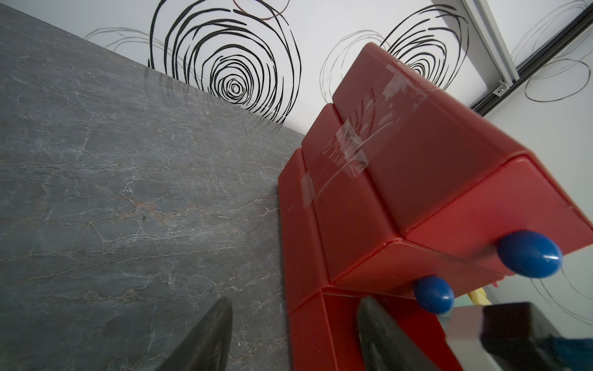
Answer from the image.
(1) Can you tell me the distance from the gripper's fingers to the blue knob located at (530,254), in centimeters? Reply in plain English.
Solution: Distance from the fingertips to the blue knob located at (530,254): 15.6 centimetres.
